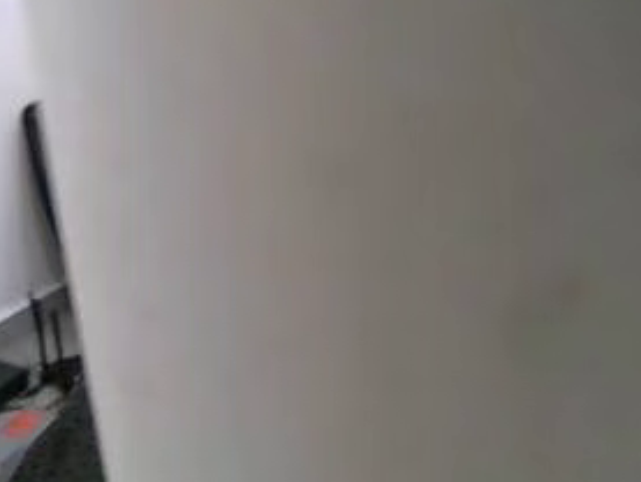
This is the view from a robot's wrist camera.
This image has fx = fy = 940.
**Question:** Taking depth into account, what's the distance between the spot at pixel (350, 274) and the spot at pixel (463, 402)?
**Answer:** 10 mm

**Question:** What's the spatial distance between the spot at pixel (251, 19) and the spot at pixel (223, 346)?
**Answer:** My estimate is 20 mm.

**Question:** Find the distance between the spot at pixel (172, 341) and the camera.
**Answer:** It's 60 mm away.

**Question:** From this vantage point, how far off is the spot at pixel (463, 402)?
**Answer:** Looks like 56 mm.

